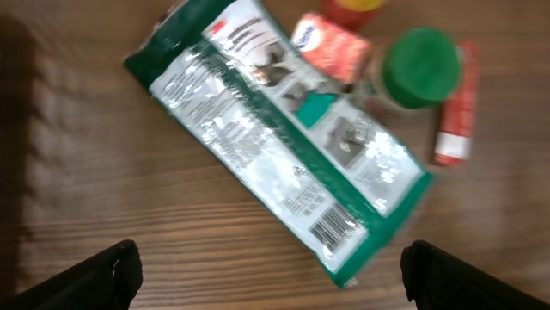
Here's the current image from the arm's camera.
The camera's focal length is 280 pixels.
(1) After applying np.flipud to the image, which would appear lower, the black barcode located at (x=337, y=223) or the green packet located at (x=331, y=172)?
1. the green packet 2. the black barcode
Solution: 1
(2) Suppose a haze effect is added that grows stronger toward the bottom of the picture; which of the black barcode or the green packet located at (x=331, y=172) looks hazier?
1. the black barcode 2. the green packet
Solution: 1
